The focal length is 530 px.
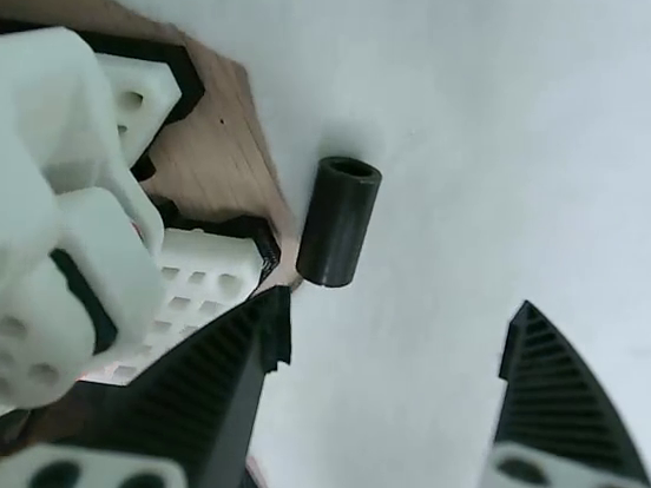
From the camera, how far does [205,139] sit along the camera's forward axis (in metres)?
0.150

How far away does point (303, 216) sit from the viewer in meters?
0.160

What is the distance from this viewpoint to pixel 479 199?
156 millimetres

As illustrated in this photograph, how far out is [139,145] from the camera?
0.454 ft

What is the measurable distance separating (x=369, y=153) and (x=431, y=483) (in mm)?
136

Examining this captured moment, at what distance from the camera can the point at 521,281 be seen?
0.549ft

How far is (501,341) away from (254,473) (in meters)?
0.109

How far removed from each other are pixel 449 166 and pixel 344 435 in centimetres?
10.9

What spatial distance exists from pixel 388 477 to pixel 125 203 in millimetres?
149

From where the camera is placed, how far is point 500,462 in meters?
0.078

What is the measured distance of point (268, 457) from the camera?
0.207 m

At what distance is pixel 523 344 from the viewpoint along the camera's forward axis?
109 mm

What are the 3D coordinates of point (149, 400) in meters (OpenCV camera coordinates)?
(-0.031, 0.027, 0.094)

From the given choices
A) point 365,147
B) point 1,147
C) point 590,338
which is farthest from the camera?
point 590,338

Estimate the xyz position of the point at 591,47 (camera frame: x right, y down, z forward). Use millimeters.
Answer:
(68, -50, 136)

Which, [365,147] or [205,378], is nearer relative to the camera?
[205,378]

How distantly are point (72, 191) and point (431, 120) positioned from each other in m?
0.092

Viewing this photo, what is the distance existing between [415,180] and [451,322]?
0.169 feet

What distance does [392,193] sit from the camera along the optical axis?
156 mm

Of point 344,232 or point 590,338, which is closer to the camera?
point 344,232

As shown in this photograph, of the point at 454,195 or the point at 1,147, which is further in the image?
the point at 454,195

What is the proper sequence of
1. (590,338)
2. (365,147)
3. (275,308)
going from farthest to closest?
1. (590,338)
2. (365,147)
3. (275,308)

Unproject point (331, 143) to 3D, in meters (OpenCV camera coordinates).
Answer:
(0.002, -0.029, 0.149)
